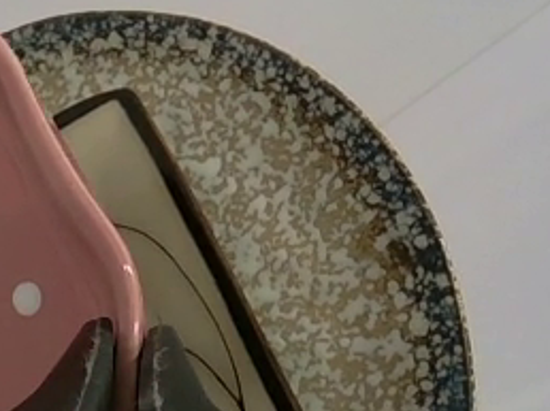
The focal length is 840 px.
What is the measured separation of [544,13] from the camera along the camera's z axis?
0.663 m

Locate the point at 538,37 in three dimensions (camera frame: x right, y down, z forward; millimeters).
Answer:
(195, -125, 662)

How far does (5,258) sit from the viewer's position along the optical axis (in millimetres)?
154

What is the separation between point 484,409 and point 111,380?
58.6 cm

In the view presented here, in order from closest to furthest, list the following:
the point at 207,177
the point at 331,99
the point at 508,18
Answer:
the point at 331,99, the point at 207,177, the point at 508,18

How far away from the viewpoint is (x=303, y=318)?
0.274 metres

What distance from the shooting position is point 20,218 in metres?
0.153

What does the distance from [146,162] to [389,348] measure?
0.097 meters

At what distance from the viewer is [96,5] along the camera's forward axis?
0.441 meters

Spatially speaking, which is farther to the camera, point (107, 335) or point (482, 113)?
point (482, 113)

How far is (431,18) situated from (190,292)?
40.4 centimetres

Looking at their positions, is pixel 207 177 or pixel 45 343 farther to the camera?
pixel 207 177

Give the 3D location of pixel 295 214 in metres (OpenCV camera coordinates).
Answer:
(0.006, 0.003, 0.283)

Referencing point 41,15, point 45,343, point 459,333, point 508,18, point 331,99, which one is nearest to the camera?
point 45,343

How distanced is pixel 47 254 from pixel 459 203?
56.0 centimetres

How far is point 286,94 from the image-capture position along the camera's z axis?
0.284 meters

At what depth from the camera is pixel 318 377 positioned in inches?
10.58

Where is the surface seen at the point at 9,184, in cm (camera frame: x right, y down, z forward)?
(-5.0, -0.4, 15.4)

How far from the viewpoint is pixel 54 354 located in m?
0.149

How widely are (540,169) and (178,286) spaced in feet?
1.489

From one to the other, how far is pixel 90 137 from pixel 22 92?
5.30 inches

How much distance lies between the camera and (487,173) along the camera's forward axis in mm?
671

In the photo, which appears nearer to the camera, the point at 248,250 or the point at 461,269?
the point at 248,250
